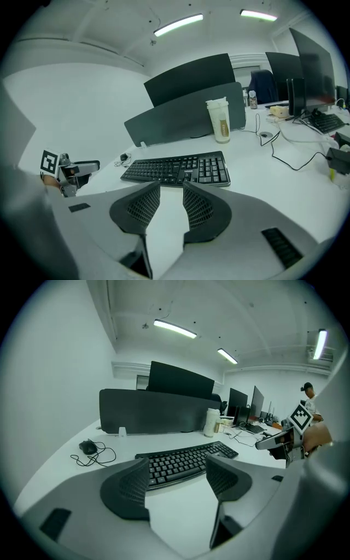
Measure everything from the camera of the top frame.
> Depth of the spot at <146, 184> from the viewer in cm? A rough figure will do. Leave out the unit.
10
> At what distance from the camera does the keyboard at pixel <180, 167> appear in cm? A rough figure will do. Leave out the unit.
29
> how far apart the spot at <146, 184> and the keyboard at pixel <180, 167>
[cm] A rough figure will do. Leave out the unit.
20
